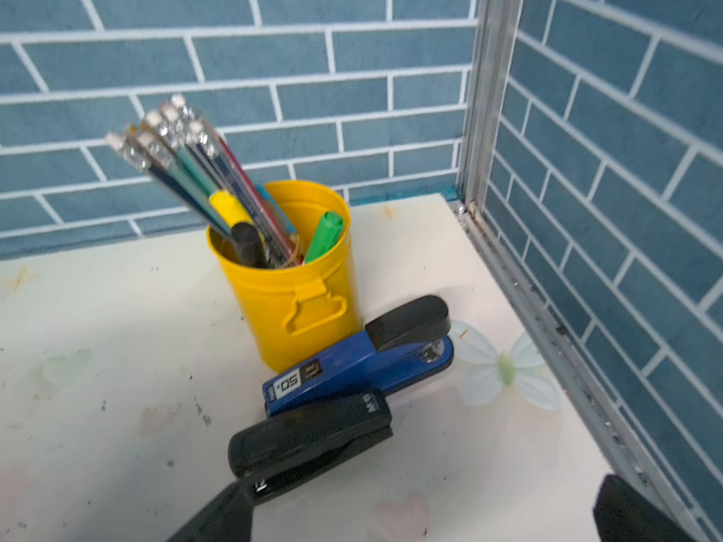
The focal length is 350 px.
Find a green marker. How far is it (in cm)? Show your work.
Location: (323, 233)
Edges: (318, 258), (336, 213)
Size in the image = sqrt((336 - 318)^2 + (258 - 213)^2) = 48 px
Actual size ≈ 2.8 cm
Depth = focal length * actual size / size in the image = 350 * 2.8 / 48 = 20.4 cm
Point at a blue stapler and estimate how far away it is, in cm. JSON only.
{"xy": [359, 364], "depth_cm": 25.1}
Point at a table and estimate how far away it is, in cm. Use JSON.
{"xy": [45, 348], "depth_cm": 30.3}
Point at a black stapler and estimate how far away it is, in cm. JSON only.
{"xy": [310, 435], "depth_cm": 21.6}
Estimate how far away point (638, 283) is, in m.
0.281
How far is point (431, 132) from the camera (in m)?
0.451
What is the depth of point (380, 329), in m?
0.255
